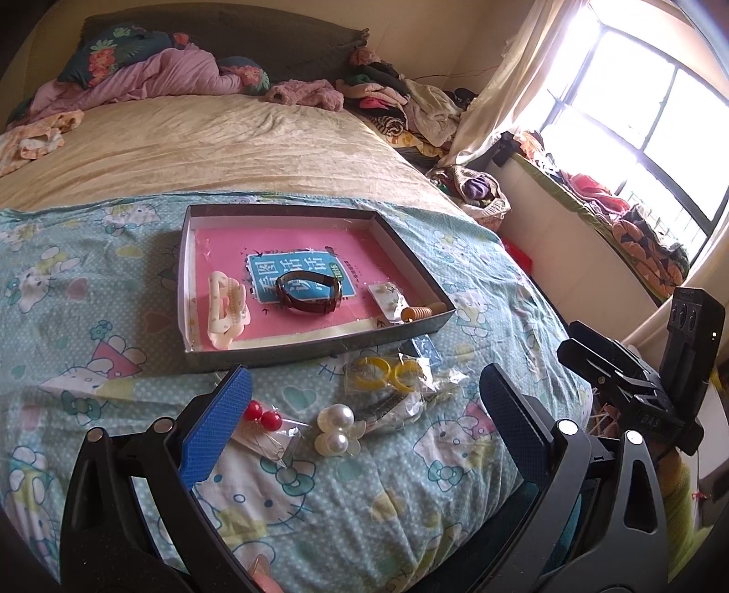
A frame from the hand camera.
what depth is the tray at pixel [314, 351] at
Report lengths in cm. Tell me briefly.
The tray at pixel [314, 351] has a depth from the camera of 24.1 centimeters.

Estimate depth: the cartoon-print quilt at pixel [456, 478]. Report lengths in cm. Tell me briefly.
From the lens, the cartoon-print quilt at pixel [456, 478] is about 21.9 centimeters away.

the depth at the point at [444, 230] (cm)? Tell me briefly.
The z-distance from the camera to the point at [444, 230] is 59.5 centimeters.

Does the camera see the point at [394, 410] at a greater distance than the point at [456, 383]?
No.

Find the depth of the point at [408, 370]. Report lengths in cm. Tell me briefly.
From where the picture was taken, the point at [408, 370] is about 25.5 centimeters away.

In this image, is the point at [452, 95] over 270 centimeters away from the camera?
No.

